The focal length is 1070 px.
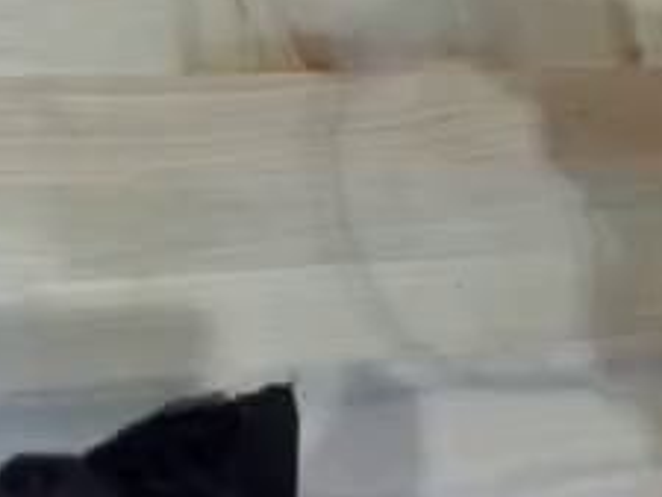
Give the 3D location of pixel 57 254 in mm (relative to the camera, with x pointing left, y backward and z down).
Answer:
(121, -469, 3)

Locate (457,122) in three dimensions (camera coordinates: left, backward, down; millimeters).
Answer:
(-61, -531, -61)

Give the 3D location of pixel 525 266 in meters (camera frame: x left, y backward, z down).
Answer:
(-0.096, -0.534, 0.009)

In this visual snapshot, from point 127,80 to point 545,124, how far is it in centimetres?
20.7

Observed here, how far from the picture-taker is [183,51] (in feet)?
1.62

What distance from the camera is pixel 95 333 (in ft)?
1.54

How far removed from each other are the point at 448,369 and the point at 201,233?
13.6 cm

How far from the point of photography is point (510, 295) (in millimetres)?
530

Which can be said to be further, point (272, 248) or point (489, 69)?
point (489, 69)

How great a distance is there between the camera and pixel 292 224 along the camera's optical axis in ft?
1.65

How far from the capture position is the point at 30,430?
457mm

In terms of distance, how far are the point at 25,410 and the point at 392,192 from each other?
0.651ft

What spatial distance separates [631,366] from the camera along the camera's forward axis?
1.790ft

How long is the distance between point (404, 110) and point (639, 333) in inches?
6.54

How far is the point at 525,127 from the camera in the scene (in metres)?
0.54

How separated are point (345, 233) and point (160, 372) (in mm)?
109

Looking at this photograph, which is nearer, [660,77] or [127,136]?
[127,136]

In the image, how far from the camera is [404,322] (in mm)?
513

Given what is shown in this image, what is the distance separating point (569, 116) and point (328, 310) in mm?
161

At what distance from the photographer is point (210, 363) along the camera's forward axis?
483 millimetres
